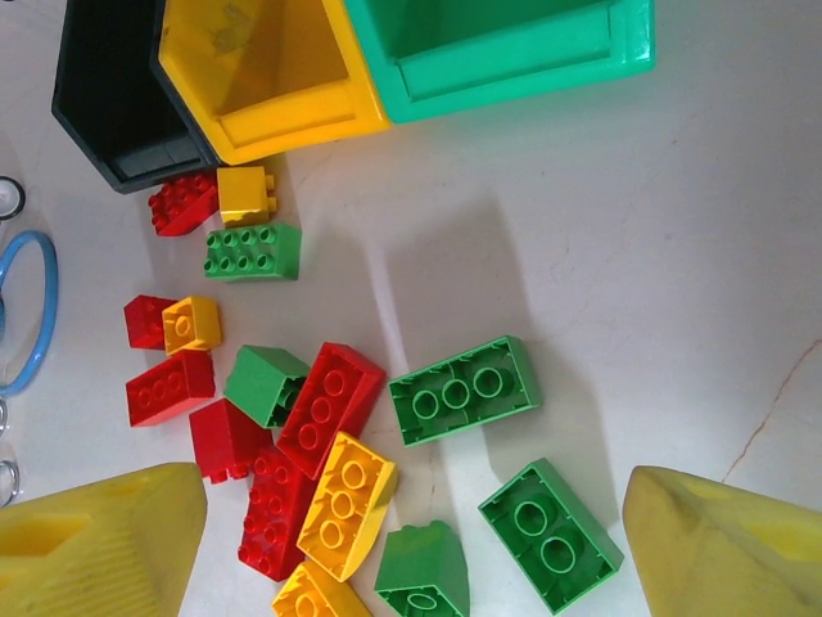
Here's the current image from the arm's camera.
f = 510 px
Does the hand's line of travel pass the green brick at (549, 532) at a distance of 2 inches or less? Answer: Nope
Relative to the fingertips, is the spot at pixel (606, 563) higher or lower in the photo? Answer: In the photo, the spot at pixel (606, 563) appears lower than the fingertips.
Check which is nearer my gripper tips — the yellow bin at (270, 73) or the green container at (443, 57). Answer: The nearer one: the green container.
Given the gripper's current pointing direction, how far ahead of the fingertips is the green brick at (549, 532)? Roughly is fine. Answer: I'd say 3 inches.
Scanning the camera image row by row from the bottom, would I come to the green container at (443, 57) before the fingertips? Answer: Nope.
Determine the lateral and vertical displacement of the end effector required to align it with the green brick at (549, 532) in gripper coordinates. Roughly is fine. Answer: Go 2 inches right and 4 inches down.
